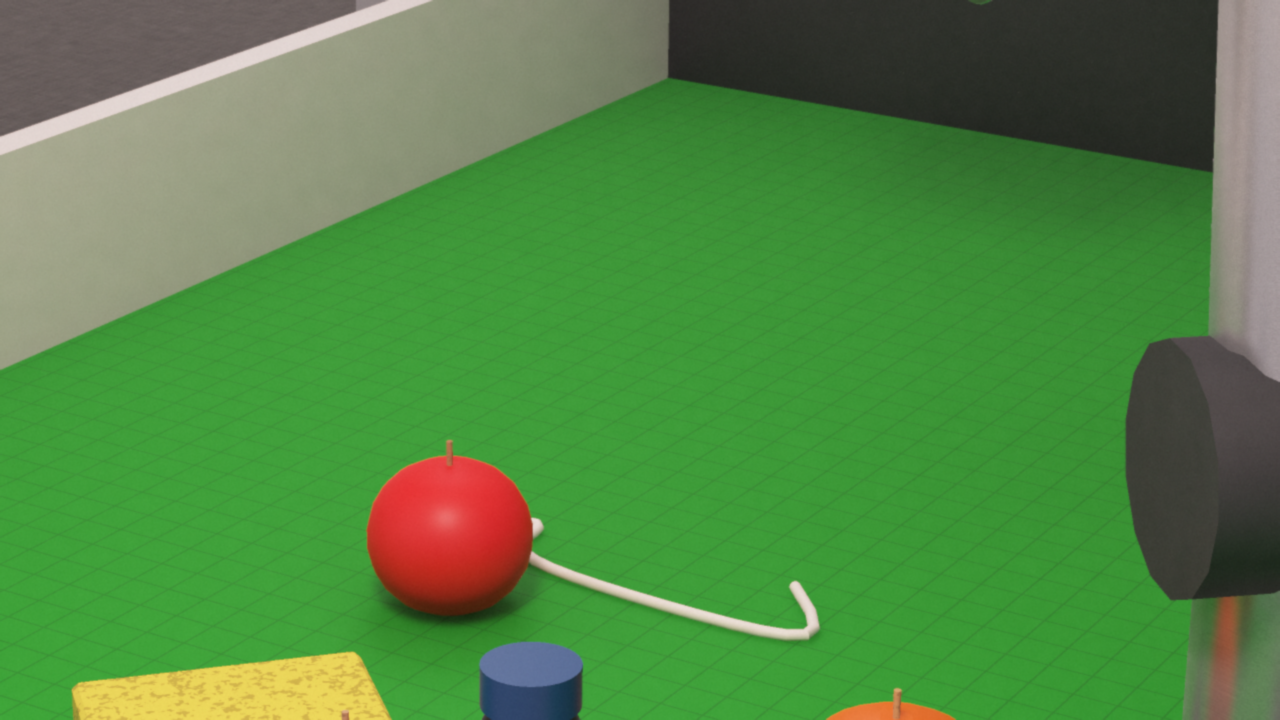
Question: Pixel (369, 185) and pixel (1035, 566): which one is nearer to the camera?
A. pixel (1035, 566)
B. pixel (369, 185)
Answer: A

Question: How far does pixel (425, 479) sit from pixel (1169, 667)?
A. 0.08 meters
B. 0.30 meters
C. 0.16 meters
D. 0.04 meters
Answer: B

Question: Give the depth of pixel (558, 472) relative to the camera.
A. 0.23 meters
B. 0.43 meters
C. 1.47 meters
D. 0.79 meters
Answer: C

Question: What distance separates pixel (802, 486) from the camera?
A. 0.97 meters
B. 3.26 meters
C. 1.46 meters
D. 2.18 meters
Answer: C

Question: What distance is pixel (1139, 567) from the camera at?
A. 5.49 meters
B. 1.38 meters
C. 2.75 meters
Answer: B

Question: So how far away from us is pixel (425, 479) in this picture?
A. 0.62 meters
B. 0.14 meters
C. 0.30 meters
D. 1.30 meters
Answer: D

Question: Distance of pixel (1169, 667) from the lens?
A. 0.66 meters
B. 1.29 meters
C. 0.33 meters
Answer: B

